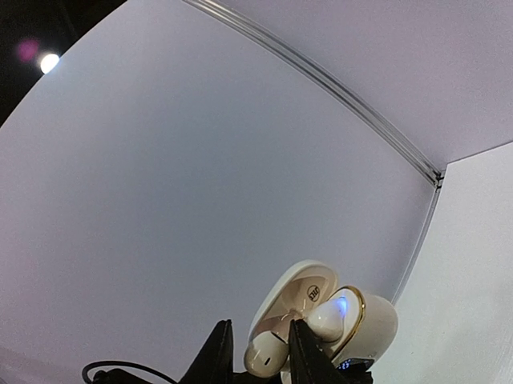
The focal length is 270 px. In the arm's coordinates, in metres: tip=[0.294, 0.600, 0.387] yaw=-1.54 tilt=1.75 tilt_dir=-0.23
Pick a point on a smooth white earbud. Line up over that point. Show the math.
Smooth white earbud: at (266, 355)
Going straight down, the gripper lands at: (263, 333)
Gap right in the picture: about -0.006 m
Gap up in the picture: about -0.004 m
Picture right, in the arm's axes = (cos(yaw), sin(yaw)) = (cos(-1.54), sin(-1.54)) = (0.031, -1.000)
Picture up, in the arm's axes = (-sin(yaw), cos(yaw)) = (1.000, 0.031)
Move = gap right * picture right + gap up * picture up = -0.006 * (0.031, -1.000) + (-0.004) * (1.000, 0.031) = (-0.004, 0.006) m
Goal = tip + move = (0.294, 0.600) + (-0.004, 0.006) = (0.290, 0.606) m
Distance to move = sqrt((-0.004)^2 + 0.006^2) = 0.007 m
Lined up before the move (within 0.02 m)? 0.007 < 0.02, so yes
